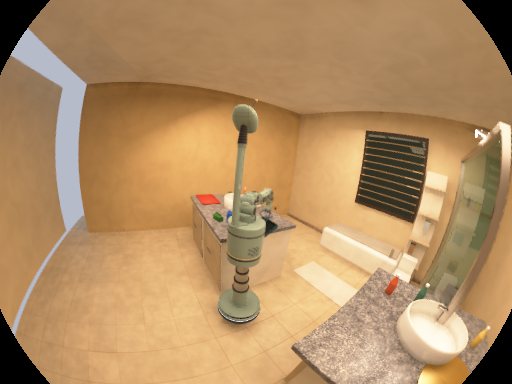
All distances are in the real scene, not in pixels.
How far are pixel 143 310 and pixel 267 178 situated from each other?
12.397 ft

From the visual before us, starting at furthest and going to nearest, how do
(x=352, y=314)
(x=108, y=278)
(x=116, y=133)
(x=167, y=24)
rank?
(x=116, y=133)
(x=108, y=278)
(x=167, y=24)
(x=352, y=314)

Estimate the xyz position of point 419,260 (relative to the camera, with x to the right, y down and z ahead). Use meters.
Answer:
(2.800, 1.173, 1.760)

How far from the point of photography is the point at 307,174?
431.2 cm

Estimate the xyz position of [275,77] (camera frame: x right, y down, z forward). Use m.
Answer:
(0.304, -1.787, 2.219)

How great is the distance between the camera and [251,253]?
3.921ft

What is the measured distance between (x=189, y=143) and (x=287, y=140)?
2.516 metres

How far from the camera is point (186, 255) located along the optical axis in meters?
2.499

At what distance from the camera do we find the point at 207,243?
207.5 centimetres

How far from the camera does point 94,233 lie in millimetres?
2281

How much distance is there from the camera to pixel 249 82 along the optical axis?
2534 mm

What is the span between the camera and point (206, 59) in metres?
1.719

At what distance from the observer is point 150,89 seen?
2330 mm

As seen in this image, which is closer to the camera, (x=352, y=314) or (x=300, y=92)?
(x=352, y=314)

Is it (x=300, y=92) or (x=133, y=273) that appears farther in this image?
(x=300, y=92)

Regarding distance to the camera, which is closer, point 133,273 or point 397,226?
point 133,273

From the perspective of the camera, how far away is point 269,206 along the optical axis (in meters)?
1.887

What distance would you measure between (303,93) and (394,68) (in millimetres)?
1841

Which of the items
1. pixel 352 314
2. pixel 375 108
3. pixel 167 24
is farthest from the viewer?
pixel 375 108

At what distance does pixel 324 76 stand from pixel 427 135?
6.924ft

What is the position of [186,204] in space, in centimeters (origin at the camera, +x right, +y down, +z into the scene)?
(-145.7, 26.2, 334.7)

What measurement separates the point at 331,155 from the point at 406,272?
115.52 inches

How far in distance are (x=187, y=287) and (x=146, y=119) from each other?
9.473 feet
